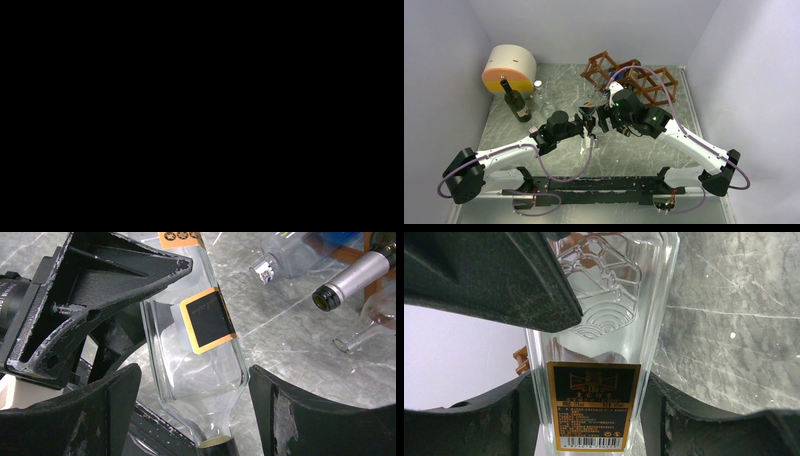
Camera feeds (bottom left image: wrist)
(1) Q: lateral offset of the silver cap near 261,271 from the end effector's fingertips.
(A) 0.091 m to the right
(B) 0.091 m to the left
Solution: (A) 0.091 m to the right
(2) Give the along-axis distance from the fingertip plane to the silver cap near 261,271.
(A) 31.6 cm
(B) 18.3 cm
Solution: (B) 18.3 cm
